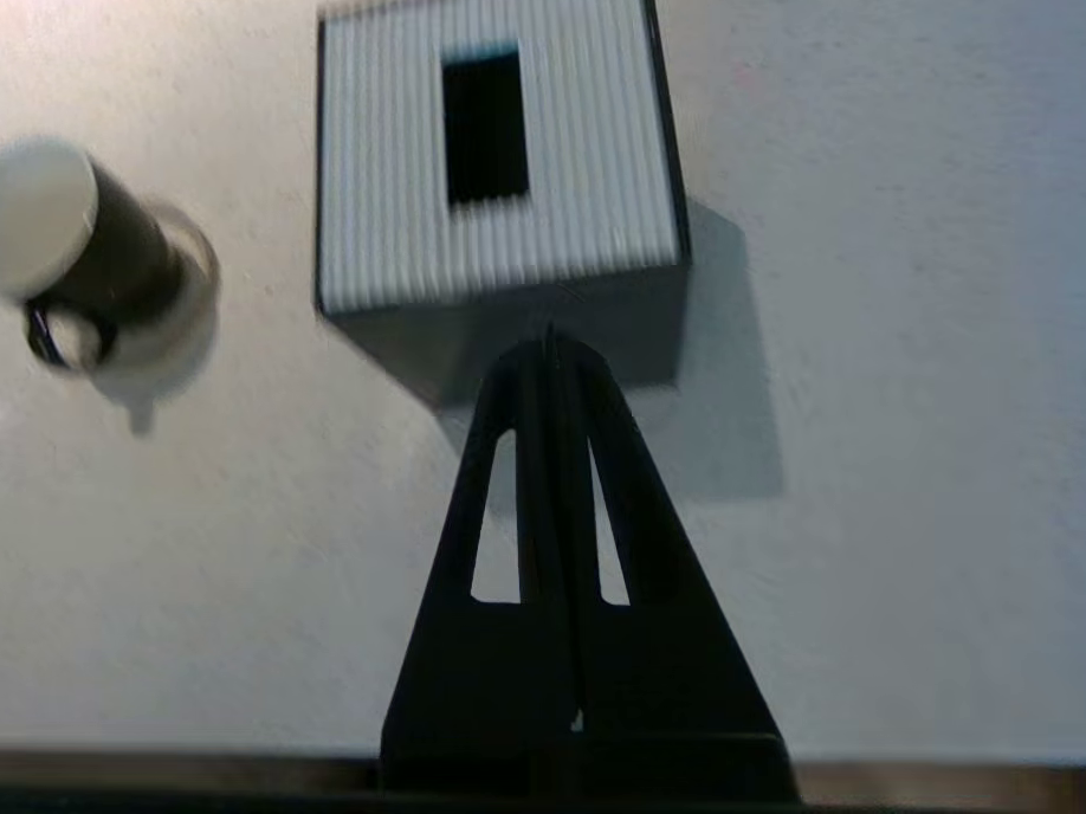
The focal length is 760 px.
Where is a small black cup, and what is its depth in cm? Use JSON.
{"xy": [66, 247], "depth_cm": 37.5}
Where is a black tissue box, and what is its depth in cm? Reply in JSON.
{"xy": [492, 150], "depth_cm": 28.0}
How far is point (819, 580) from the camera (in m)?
0.348
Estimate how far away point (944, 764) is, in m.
0.325
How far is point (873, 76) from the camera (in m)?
0.410
